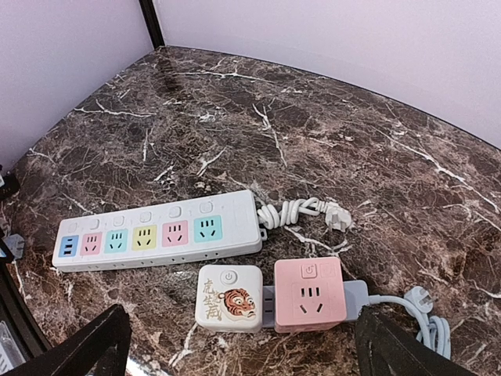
- Is the sign of range_to(the plug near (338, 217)) minus range_to(the pink cube near (310, 303)) positive or negative?
1) negative
2) positive
- 2
- Suppose someone nudged the pink cube near (310, 303) farther from the gripper. In the camera's view, would it shift left or right?
1) right
2) left
- 1
